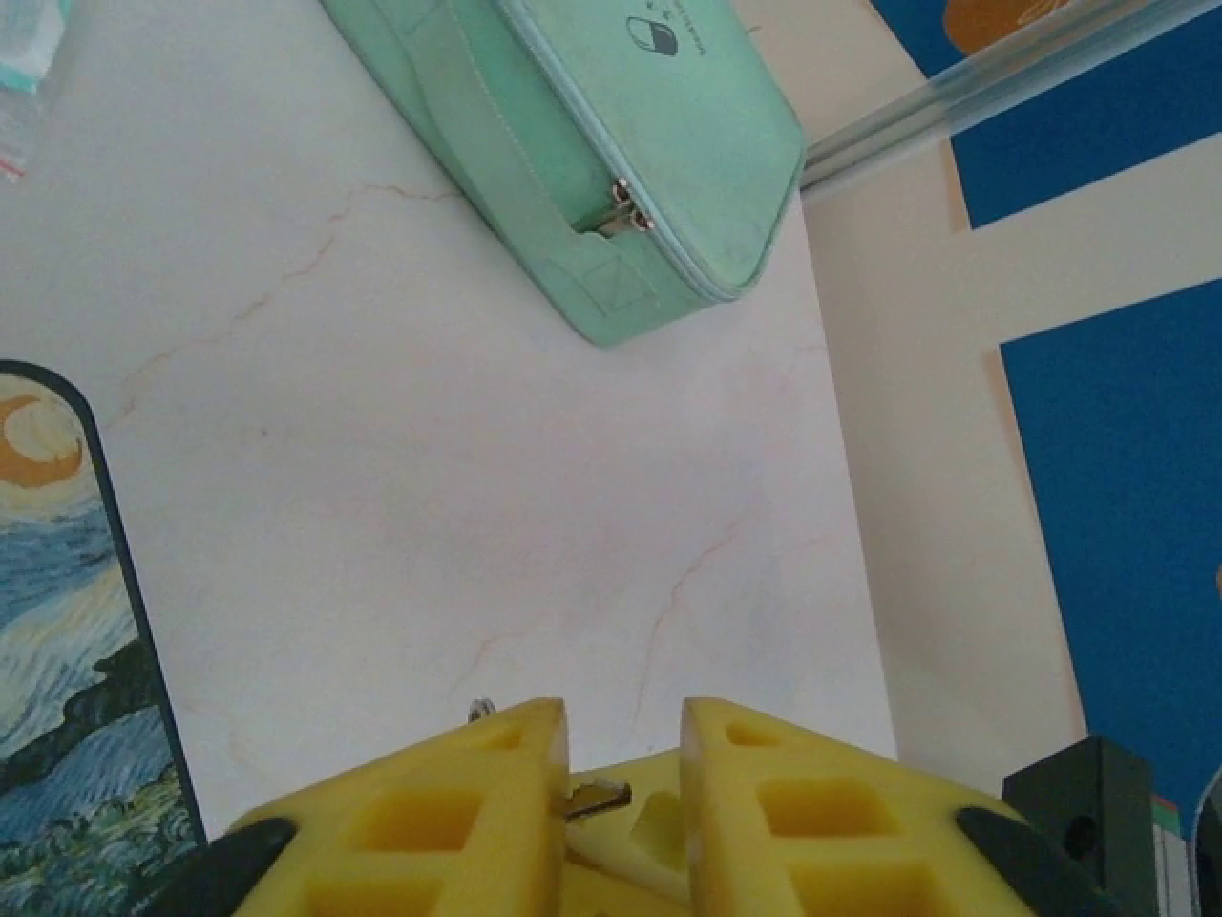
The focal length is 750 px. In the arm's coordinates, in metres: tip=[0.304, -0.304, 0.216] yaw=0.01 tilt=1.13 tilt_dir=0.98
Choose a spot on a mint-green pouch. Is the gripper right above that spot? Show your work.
Mint-green pouch: at (621, 134)
Spot straight below the gripper: (200, 753)
Offset right in the picture ~ 0.120 m
Offset up in the picture ~ 0.260 m
Picture right, in the arm's axes = (cos(yaw), sin(yaw)) = (cos(0.01), sin(0.01)) = (1.000, 0.010)
Picture up, in the arm's axes = (-sin(yaw), cos(yaw)) = (-0.010, 1.000)
Move = offset right * picture right + offset up * picture up = 0.120 * (1.000, 0.010) + 0.260 * (-0.010, 1.000) = (0.117, 0.261) m
Goal = tip + move = (0.304, -0.304) + (0.117, 0.261) = (0.421, -0.043) m
Distance to move = sqrt(0.117**2 + 0.261**2) = 0.286 m
Lined up (within 0.02 m)? 0.286 >= 0.02, so no
